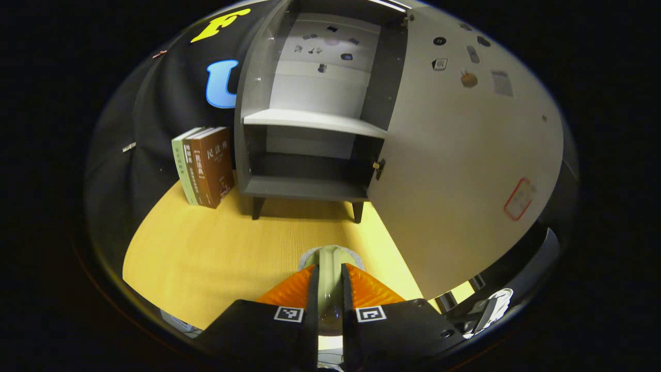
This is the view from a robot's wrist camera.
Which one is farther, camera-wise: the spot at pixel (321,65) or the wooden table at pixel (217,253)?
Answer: The spot at pixel (321,65)
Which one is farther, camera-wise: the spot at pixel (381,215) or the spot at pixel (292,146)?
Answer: The spot at pixel (292,146)
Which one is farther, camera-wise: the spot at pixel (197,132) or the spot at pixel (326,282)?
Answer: The spot at pixel (197,132)
